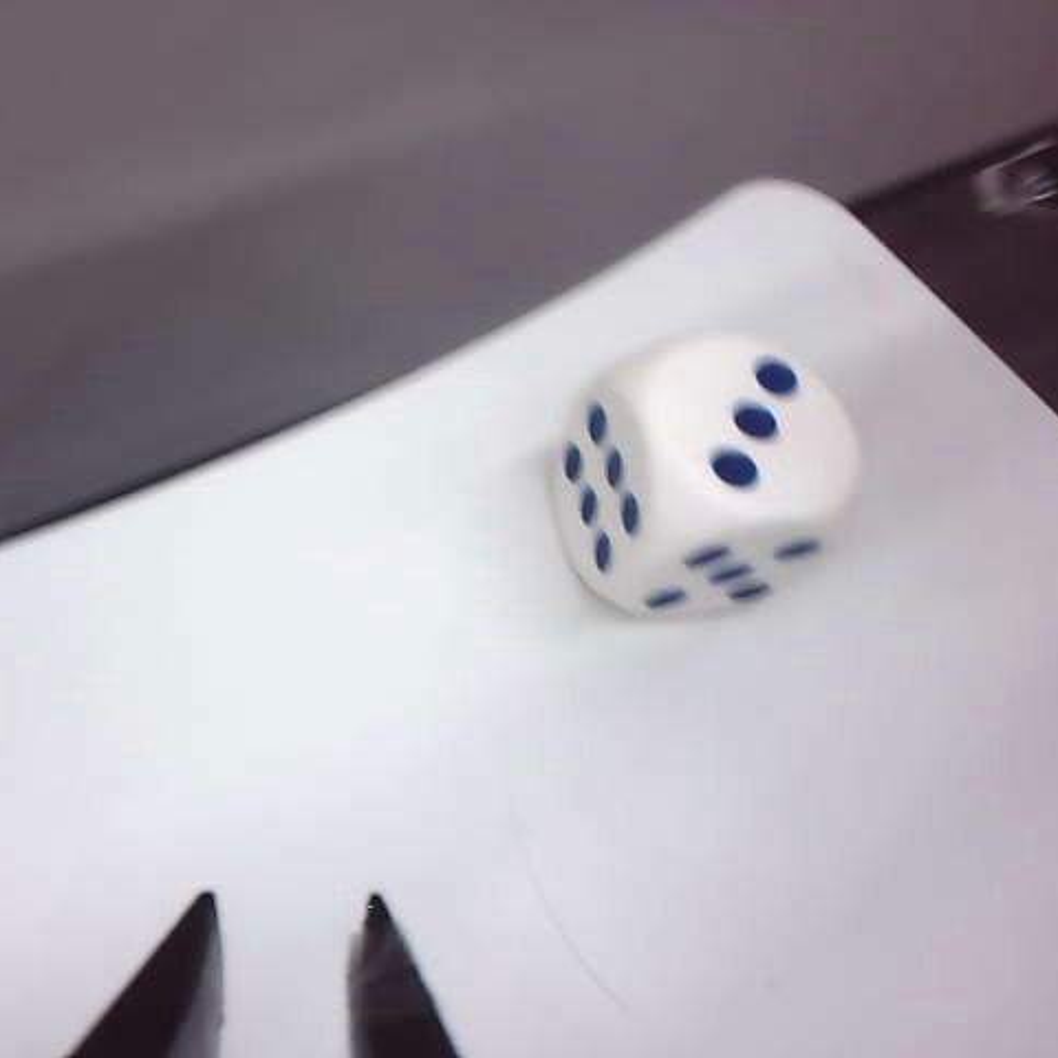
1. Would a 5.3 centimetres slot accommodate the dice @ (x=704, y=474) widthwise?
nope
